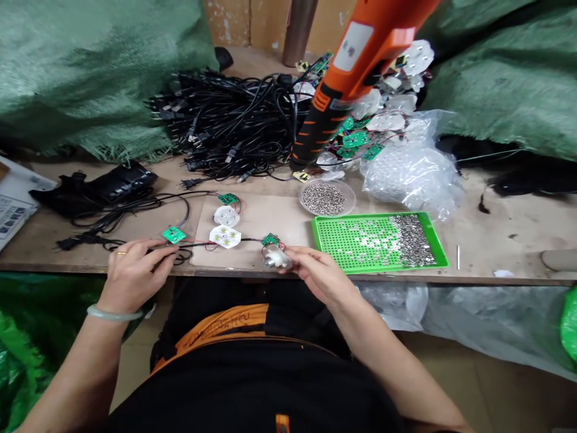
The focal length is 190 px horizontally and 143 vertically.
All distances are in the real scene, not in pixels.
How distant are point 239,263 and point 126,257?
0.19 meters

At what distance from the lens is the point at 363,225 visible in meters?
0.43

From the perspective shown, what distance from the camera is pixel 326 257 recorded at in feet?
1.05

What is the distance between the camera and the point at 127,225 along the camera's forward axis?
0.35 m

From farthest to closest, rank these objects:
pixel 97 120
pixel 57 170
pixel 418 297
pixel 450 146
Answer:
pixel 418 297 > pixel 450 146 > pixel 57 170 > pixel 97 120

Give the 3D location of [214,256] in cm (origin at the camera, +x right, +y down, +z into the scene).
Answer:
(-14.4, 10.4, 35.5)

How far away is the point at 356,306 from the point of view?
0.28 meters

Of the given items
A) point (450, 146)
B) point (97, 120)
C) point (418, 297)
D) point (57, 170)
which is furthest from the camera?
point (418, 297)

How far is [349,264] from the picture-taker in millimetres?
402

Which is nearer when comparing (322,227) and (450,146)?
(322,227)

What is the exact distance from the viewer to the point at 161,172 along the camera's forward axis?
396 millimetres

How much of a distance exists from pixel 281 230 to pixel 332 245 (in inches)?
4.33

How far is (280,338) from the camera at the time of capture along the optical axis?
28.4 cm

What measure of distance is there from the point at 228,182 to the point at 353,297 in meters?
0.37

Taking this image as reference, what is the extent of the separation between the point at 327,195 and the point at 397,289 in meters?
0.62

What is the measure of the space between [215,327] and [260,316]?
83mm

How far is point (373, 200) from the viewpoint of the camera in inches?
17.71

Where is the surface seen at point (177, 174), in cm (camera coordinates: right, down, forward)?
(-25.2, -12.7, 40.2)

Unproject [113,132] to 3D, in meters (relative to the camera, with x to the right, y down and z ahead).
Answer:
(-0.330, -0.210, 0.319)

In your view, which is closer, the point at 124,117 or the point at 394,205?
the point at 124,117

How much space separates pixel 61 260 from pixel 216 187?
345 mm

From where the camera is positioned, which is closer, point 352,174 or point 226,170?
point 226,170

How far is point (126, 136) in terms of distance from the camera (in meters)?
0.33
